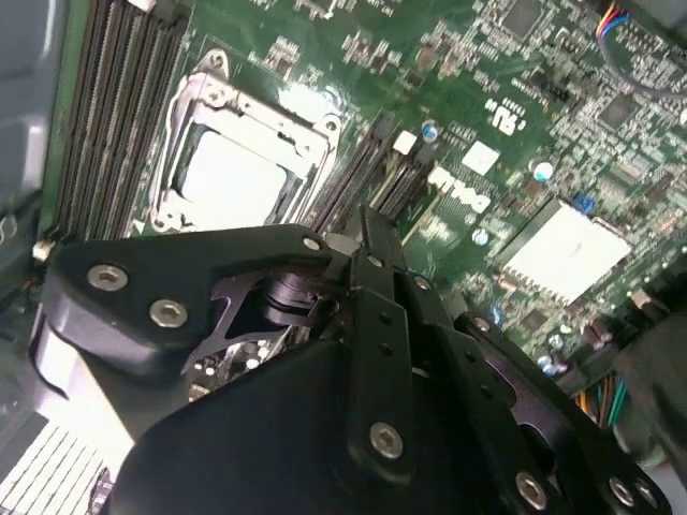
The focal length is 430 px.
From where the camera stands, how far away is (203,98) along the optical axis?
0.18 metres

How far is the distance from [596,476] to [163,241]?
0.10 m

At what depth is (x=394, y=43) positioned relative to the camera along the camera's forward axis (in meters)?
0.17

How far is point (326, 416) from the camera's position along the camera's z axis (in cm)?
7.0

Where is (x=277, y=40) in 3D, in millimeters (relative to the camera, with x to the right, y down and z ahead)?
(-27, -89, 175)

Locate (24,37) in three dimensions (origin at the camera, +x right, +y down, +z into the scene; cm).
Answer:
(-12.5, -8.6, 16.5)

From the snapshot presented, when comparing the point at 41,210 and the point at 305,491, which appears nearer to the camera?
the point at 305,491

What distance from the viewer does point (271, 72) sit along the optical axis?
182 mm

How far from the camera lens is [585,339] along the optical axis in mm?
246

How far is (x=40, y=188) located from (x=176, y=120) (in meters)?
0.09

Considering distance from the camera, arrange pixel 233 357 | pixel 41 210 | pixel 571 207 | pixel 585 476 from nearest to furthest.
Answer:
pixel 585 476 → pixel 571 207 → pixel 41 210 → pixel 233 357

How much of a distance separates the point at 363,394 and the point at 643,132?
0.609ft

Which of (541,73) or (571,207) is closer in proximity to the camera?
(541,73)

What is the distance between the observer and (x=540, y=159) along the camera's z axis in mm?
192

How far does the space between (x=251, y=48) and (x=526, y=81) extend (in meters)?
0.12

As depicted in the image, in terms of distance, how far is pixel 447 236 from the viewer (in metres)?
0.22

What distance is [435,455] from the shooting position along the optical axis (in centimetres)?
7.2

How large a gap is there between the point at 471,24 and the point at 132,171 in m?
0.17

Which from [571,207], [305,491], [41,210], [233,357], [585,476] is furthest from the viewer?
[233,357]

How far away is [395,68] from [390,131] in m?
0.03

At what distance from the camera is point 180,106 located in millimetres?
189

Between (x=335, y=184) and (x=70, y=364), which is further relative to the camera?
(x=335, y=184)

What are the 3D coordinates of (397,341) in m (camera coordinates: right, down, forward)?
(0.011, 0.018, 0.088)
